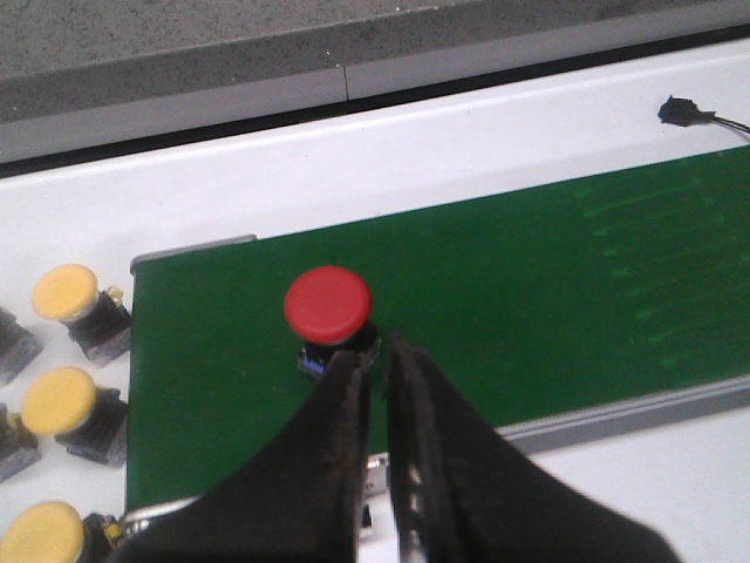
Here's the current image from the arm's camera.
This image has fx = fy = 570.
Input: If the arm picks up objects in order from the left of the image to the right, which does it grab first, the green conveyor belt @ <577, 293> or the yellow button @ <66, 290>?
Output: the yellow button
Input: Which way, leftward or rightward in the camera's view, must the green conveyor belt @ <577, 293> be slid to knock into the yellow button @ <66, 290>?
Output: leftward
